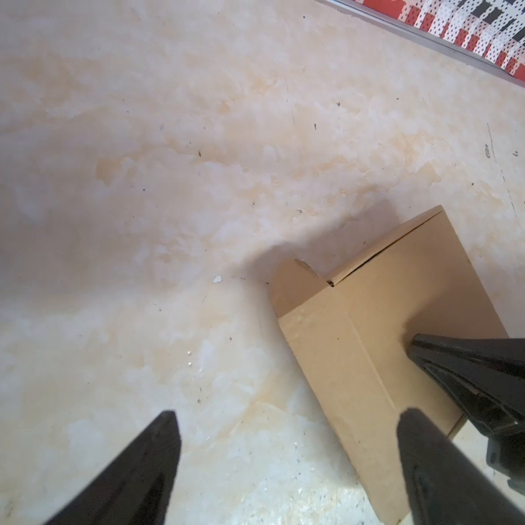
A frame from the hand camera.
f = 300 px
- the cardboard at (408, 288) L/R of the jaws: right
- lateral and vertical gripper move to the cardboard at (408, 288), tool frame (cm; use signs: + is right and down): [10.2, 4.5]
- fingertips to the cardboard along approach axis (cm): 15.0
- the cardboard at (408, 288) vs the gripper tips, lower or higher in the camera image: higher
